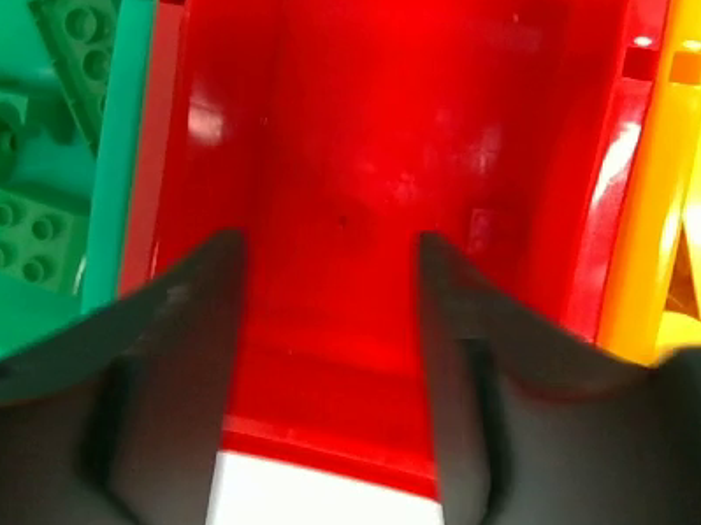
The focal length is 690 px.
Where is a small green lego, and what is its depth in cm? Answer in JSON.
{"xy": [39, 225], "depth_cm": 24.2}
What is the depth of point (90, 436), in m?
0.07
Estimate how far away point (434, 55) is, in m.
0.23
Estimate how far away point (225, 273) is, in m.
0.13
